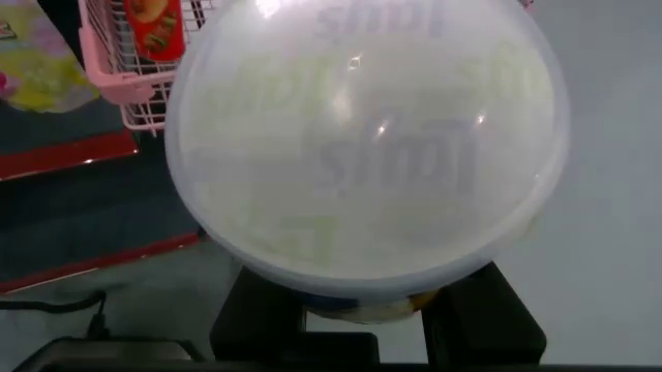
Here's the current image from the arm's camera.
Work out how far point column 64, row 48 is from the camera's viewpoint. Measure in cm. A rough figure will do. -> ~46 cm
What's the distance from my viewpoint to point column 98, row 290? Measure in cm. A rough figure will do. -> ~91 cm
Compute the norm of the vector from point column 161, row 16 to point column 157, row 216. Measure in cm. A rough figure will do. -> ~61 cm
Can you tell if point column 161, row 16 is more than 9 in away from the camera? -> yes
